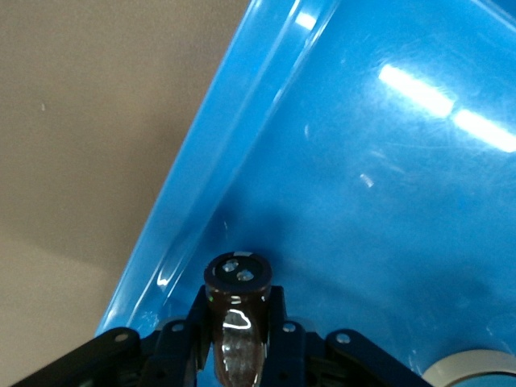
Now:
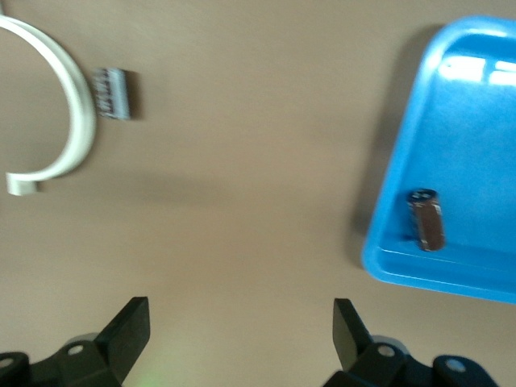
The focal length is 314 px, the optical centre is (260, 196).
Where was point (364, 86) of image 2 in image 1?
out of view
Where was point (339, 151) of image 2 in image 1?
[98, 110]
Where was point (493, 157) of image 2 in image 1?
[408, 234]
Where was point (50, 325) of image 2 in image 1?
out of view
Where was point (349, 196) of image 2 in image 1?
[114, 214]
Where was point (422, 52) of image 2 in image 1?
out of view
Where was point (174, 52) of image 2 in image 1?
out of view
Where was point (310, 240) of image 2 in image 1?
[30, 271]
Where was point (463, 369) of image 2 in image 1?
on the gripper
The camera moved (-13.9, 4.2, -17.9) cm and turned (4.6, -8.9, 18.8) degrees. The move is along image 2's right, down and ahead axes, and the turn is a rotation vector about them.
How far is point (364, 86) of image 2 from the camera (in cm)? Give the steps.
In image 1: out of view, so can't triangulate
Depth ≈ 30.3 cm
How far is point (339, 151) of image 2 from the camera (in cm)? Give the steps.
In image 1: (98, 110)
Lens distortion: small
Corrected for the turn = (98, 110) rotated by (-4.6, 8.9, -18.8) degrees = (143, 185)
Disparity in x = 143 - 339 = -196 px
Pixels from centre = 143 - 260 = -117 px
Depth = (focal length × move right - pixels from centre × move ahead) / disparity = (314 × (-13.9) - (-117) × (-17.9)) / (-196) = (-4364.6 - 2094.3) / (-196) = -6458.9 / (-196) = 33.0 cm
